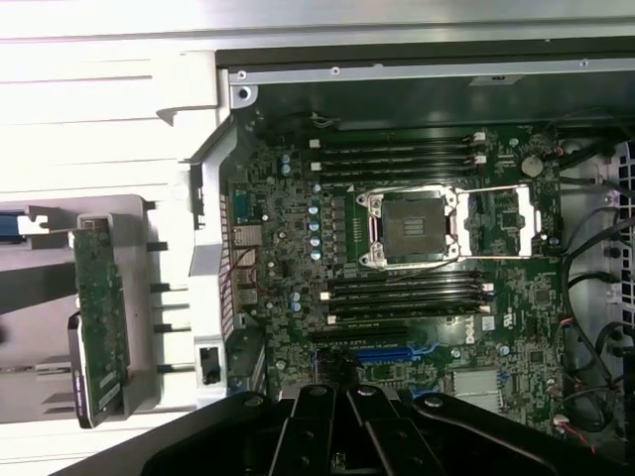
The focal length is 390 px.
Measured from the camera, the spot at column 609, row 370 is 0.37 metres away.
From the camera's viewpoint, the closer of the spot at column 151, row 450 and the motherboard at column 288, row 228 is the spot at column 151, row 450.
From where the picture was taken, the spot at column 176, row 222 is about 0.38 metres away.
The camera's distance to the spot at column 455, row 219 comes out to 0.35 metres.
